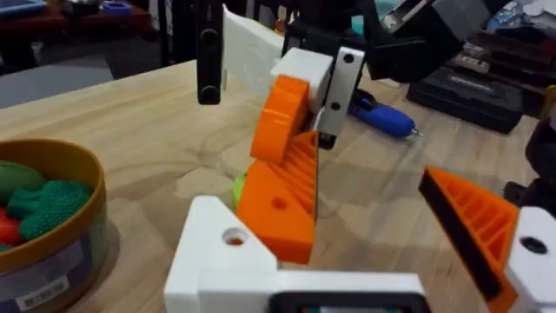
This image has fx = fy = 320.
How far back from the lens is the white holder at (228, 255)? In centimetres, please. 7.6 cm
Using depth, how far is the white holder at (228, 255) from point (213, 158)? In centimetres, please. 38.1 cm
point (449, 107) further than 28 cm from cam yes
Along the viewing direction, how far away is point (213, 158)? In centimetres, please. 44.8 cm
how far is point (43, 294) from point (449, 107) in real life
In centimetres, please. 72.6 cm
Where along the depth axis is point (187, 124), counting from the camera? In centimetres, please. 50.7 cm
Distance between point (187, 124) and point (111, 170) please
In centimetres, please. 14.3 cm
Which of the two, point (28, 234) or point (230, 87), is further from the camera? point (230, 87)
